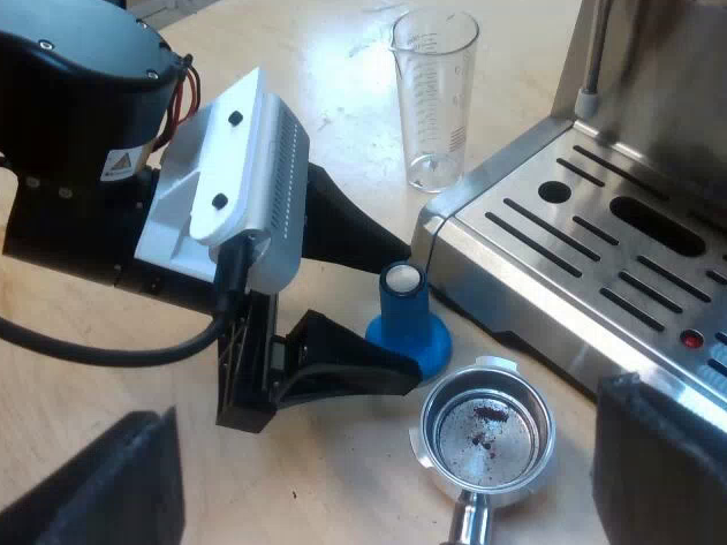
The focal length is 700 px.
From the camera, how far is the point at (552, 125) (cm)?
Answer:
45.0 cm, roughly.
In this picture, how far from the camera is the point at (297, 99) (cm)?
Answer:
Close to 58.0 cm.
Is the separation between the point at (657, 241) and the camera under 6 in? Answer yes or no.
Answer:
no
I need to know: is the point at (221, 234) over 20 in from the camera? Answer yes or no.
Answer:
no
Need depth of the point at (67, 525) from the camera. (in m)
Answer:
It's roughly 0.073 m from the lens.
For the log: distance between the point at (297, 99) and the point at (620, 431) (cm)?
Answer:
Straight line: 51.7 cm.
